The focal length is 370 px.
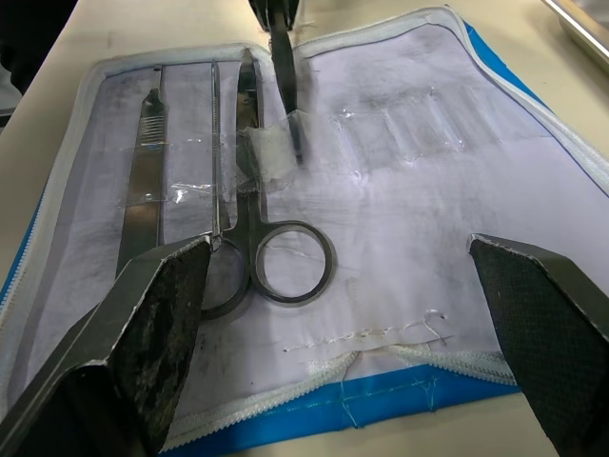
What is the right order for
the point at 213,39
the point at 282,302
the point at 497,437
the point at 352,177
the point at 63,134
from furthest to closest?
the point at 213,39, the point at 63,134, the point at 352,177, the point at 282,302, the point at 497,437

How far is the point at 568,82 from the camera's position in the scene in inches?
6.05

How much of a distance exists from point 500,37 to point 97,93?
0.620ft

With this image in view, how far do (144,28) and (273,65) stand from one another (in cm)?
10.4

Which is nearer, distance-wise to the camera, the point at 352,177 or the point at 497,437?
the point at 497,437

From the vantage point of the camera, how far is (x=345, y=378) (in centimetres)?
8.5

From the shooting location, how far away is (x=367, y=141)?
0.426ft

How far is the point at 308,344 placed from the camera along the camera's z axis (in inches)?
3.54

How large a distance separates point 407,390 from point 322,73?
0.127 meters

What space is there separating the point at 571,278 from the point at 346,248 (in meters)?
0.054

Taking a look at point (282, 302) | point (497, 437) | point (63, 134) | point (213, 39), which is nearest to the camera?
point (497, 437)

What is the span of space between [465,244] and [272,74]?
4.14 inches

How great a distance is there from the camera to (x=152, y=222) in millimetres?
112

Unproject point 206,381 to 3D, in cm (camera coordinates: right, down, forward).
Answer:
(-2.3, 3.5, 8.4)

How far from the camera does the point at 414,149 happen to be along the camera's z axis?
0.411 feet

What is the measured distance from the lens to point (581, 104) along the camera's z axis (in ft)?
0.468

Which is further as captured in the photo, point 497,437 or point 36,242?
point 36,242

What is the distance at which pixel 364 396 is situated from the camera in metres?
0.082

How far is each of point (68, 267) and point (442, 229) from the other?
0.347ft

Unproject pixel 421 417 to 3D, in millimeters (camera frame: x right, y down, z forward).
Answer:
(25, 41, 80)

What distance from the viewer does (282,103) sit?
0.471 ft

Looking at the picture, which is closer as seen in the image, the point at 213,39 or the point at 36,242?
the point at 36,242

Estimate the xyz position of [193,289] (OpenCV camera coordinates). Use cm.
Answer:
(-2.6, 1.5, 8.7)
